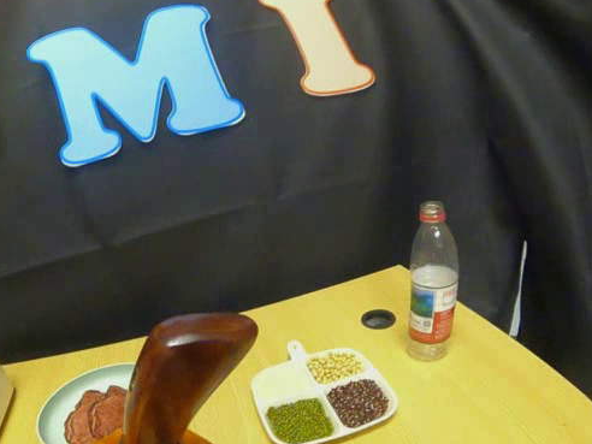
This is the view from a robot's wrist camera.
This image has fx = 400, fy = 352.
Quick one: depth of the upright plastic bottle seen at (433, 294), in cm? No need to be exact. Approx. 45 centimeters.
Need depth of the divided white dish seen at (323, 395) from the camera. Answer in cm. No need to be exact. Approx. 43 centimeters.
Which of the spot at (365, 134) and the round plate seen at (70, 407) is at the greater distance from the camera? The spot at (365, 134).
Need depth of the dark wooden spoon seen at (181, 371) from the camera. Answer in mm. Approx. 86 millimeters.
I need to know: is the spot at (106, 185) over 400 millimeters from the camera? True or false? True.
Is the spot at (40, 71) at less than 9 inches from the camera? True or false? False.
